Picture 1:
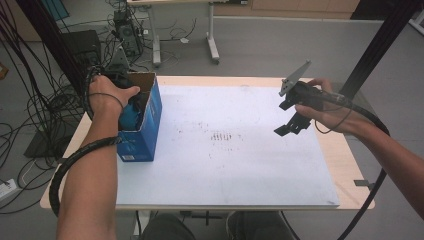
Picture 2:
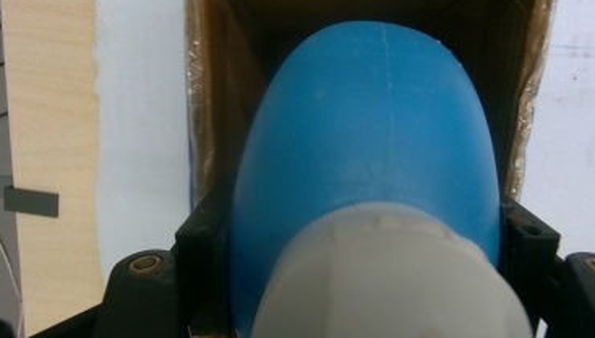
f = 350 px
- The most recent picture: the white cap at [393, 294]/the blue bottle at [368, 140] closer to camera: The white cap
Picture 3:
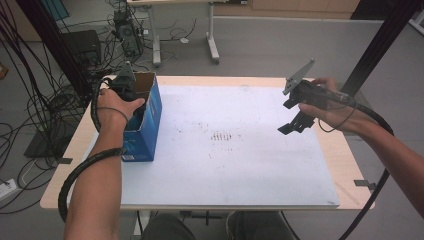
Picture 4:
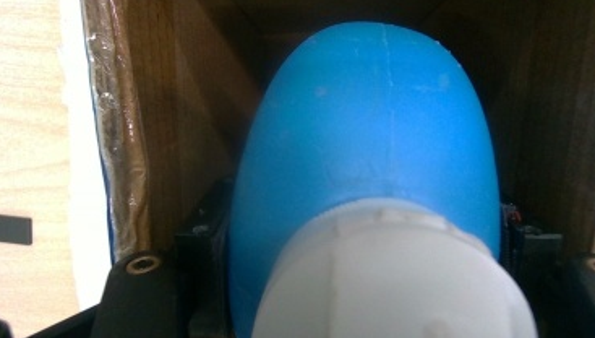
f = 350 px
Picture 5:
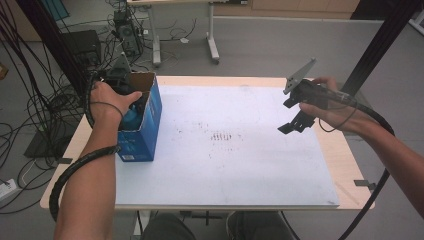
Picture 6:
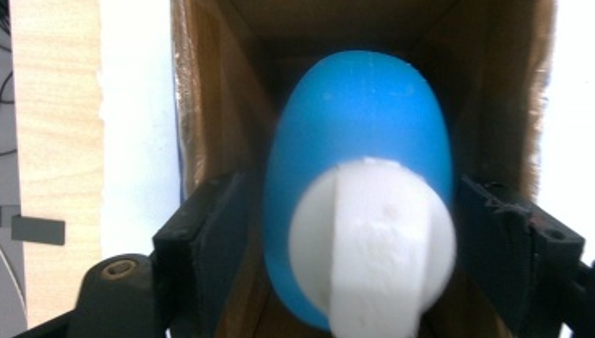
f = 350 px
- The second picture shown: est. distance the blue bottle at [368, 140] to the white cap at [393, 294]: 3.1 cm
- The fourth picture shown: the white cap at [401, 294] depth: 5.1 cm
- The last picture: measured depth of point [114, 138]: 27.9 cm
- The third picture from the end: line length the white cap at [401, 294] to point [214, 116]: 7.1 cm
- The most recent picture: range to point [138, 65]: 27.2 cm
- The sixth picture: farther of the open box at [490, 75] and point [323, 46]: Point [323, 46]
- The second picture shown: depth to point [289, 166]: 7.3 cm
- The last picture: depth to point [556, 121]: 24.4 cm
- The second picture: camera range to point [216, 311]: 7.8 cm
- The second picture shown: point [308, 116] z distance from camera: 7.4 cm
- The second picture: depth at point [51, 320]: 32.5 cm
